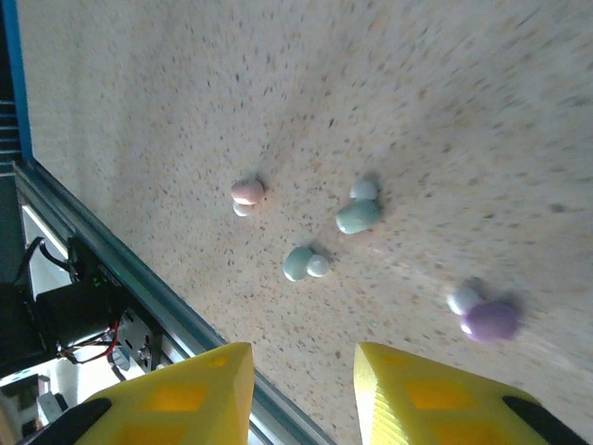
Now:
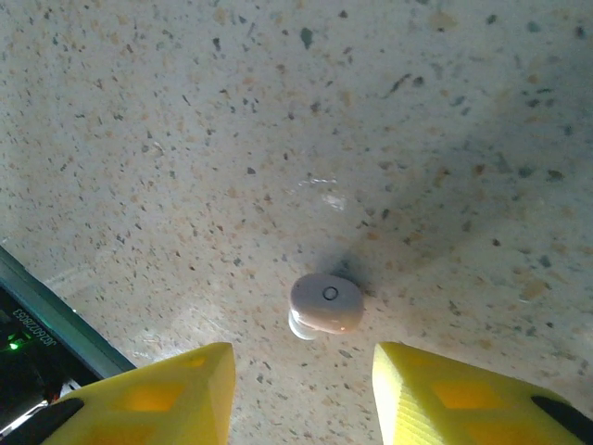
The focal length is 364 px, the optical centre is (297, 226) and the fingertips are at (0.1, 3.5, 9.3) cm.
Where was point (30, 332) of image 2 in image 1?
[106, 277]
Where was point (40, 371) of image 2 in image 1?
[109, 302]
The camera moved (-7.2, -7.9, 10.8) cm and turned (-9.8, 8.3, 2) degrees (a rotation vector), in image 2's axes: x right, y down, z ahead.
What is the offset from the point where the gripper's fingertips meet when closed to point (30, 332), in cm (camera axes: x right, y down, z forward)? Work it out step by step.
Same point in image 1: (106, 277)
Lens distortion: small
Without the rotation = (106, 277) rotated by (9.8, -8.3, -2) degrees = (36, 224)
Disparity in y = 224 - 332 = -108 px
Pixels from centre = 224 - 226 = -2 px
Depth = (focal length * move down - pixels from centre * move ahead) / disparity = (364 * (-7.9) - (-2) * 10.8) / (-108) = (-2875.6 - (-21.6)) / (-108) = -2854 / (-108) = 26.4 cm
Right of the camera ≈ -19.7 cm
Down from the camera ≈ 7.8 cm
From the fingertips = (right, down, depth) - fingertips = (-19.7, 7.8, 26.4) - (0.1, 3.5, 9.3) = (-19.8, 4.3, 17.1) cm
Would the fingertips close on that exact spot? no
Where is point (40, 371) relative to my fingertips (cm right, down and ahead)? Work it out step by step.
Same point in image 1: (109, 302)
Lens distortion: small
Without the rotation = (109, 302) rotated by (9.8, -8.3, -2) degrees = (44, 250)
Disparity in y = 250 - 371 = -121 px
Pixels from centre = 250 - 226 = 24 px
Depth = (focal length * move down - pixels from centre * move ahead) / disparity = (364 * (-7.9) - 24 * 10.8) / (-121) = (-2875.6 - 259.2) / (-121) = -3134.8 / (-121) = 25.9 cm
Right of the camera ≈ -18.6 cm
Down from the camera ≈ 10.5 cm
From the fingertips = (right, down, depth) - fingertips = (-18.6, 10.5, 25.9) - (0.1, 3.5, 9.3) = (-18.7, 7.0, 16.6) cm
Would the fingertips close on that exact spot? no
